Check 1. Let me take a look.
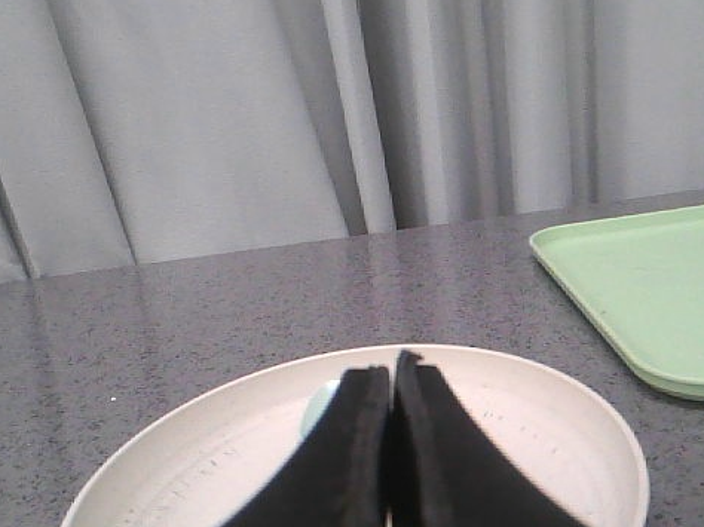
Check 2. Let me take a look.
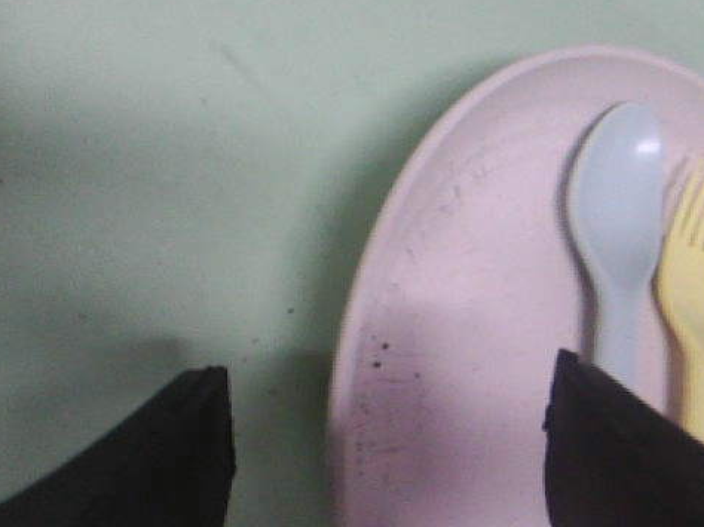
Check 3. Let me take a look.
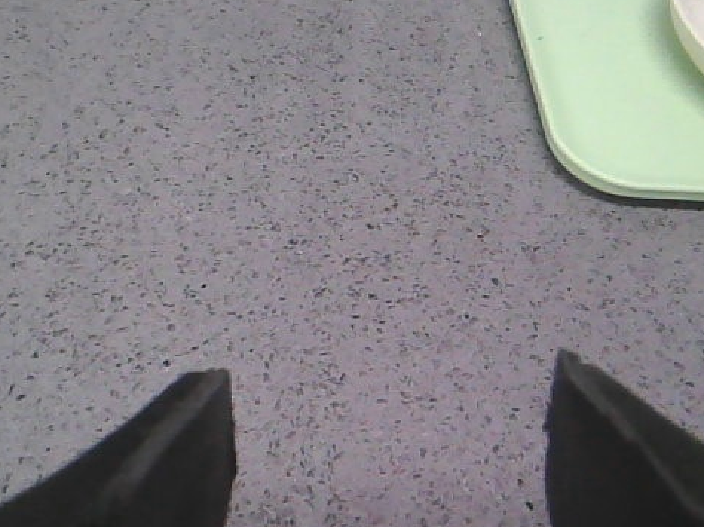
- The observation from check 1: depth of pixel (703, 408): 12.2 in
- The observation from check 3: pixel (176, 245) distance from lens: 10.7 in
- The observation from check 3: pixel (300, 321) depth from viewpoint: 10.1 in
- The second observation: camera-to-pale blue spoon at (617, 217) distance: 7.7 in
